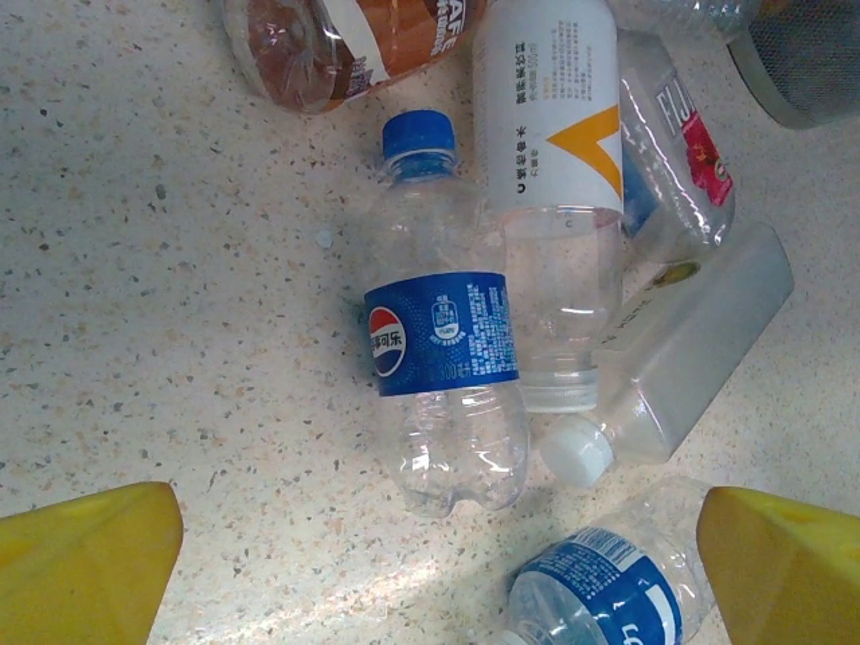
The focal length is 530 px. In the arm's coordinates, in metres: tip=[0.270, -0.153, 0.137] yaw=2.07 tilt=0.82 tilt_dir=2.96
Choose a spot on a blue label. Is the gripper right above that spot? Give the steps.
Blue label: pixel (444, 336)
Going straight down, the gripper lands at: (253, 448)
Error right in the picture ≈ 0.050 m
Error up in the picture ≈ 0.041 m
Picture right, in the arm's axes = (cos(yaw), sin(yaw)) = (cos(2.07), sin(2.07)) = (-0.479, 0.878)
Picture up, in the arm's axes = (-sin(yaw), cos(yaw)) = (-0.878, -0.479)
Move = error right × picture right + error up × picture up = 0.050 × (-0.479, 0.878) + 0.041 × (-0.878, -0.479) = (-0.060, 0.024) m
Target = tip + move = (0.270, -0.153) + (-0.060, 0.024) = (0.210, -0.129) m
Length of the move = √((-0.060)² + 0.024²) = 0.065 m
Lined up (within 0.02 m)? 0.065 ≥ 0.02, so no
